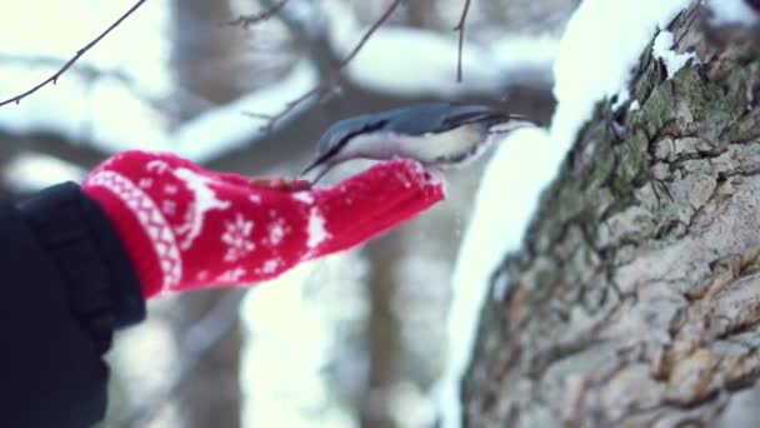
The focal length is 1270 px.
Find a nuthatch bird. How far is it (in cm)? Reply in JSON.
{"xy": [414, 135], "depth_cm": 82.6}
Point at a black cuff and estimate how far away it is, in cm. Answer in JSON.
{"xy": [86, 258], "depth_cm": 76.0}
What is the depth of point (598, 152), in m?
0.933
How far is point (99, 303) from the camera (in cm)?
76.5
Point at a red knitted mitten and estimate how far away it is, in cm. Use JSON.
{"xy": [245, 217], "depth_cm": 82.2}
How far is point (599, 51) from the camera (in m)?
0.871
